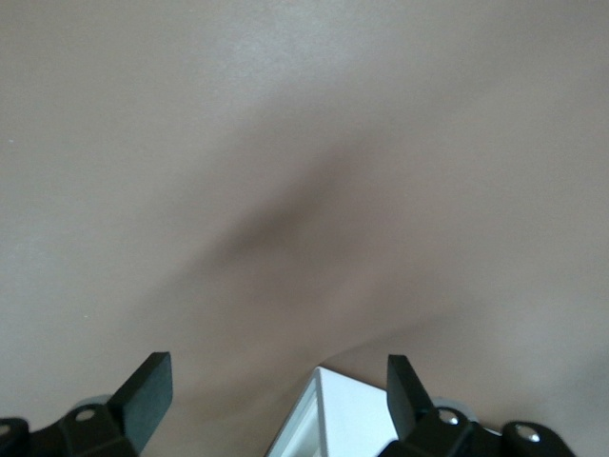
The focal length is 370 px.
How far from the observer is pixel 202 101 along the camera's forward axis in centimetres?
28.7

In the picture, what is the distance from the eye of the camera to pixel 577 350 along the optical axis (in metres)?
0.388

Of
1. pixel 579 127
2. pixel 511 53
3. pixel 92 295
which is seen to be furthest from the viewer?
pixel 92 295

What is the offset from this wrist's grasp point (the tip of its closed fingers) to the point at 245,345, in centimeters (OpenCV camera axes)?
(-5.0, 5.6, 20.6)

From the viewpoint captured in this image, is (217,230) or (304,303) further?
(304,303)

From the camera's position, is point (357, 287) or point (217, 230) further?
point (357, 287)

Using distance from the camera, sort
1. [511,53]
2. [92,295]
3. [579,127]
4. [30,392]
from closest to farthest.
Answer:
[511,53], [579,127], [92,295], [30,392]

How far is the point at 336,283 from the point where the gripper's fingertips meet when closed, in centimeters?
18.9

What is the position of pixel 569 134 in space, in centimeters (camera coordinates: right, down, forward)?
(22.0, -8.0, 30.5)

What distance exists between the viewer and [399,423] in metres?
0.128

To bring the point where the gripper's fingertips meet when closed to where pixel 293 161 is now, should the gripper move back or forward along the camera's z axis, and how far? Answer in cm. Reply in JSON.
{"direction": "forward", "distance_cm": 14.2}

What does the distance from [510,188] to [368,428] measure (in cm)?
24.8

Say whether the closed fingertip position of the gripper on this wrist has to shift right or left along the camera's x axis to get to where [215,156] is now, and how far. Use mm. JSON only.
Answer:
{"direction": "left", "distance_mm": 64}

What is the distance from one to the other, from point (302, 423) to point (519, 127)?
339mm

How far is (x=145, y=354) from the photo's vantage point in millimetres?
369

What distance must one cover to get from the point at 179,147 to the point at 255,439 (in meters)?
0.330

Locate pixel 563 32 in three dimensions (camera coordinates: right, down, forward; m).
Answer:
(0.195, -0.150, 0.277)

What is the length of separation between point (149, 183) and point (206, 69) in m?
0.104

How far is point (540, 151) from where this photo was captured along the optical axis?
310 millimetres

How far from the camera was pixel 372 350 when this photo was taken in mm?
378

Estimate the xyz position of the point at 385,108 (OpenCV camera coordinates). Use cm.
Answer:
(6.3, -9.7, 29.3)

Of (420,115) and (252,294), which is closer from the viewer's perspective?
(420,115)

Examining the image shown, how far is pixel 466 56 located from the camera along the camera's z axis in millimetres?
281

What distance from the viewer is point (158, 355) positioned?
143 millimetres

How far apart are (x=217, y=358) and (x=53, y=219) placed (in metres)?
0.199

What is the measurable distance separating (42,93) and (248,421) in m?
0.368

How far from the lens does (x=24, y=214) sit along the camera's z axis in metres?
0.314
